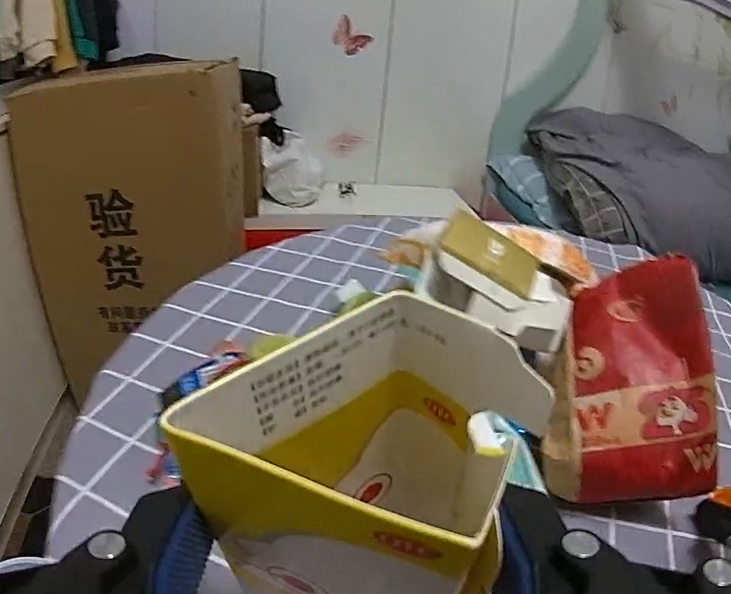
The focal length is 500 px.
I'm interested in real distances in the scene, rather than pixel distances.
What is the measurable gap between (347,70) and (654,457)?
1.50 m

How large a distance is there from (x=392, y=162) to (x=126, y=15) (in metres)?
0.99

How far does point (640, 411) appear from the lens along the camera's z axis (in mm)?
192

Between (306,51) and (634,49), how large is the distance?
115.5 cm

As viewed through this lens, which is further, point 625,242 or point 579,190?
point 579,190

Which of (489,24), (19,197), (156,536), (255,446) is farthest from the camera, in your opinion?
(489,24)

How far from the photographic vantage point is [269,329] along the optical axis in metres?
0.32

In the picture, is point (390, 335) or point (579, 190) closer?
point (390, 335)

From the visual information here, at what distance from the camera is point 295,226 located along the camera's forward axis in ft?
4.42

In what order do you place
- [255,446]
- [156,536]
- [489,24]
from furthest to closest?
1. [489,24]
2. [255,446]
3. [156,536]

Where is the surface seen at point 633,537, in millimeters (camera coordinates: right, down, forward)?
(127, 110, 188)

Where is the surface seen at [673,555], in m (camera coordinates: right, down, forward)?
(0.147, 0.118, 0.177)

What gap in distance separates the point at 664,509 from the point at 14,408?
1.11 metres

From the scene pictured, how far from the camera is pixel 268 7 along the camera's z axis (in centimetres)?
132.2

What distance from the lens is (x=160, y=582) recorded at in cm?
6.7

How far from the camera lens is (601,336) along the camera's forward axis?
0.22 meters

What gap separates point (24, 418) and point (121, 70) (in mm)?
774

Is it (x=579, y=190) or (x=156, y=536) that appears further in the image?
(x=579, y=190)

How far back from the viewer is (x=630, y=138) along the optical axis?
1.34m

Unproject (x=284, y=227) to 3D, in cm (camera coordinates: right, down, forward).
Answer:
(-22.1, -19.1, 134.1)

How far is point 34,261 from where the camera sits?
2.988 ft

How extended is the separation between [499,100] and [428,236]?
1.46m

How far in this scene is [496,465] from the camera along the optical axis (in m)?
0.09
